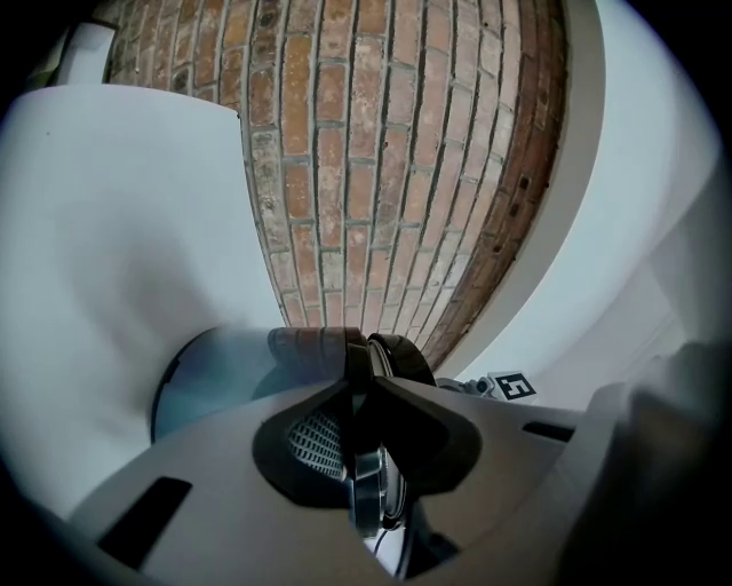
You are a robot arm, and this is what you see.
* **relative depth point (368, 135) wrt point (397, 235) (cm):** -12.9
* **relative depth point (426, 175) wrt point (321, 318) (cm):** -22.1
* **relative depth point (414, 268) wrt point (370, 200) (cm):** 11.6
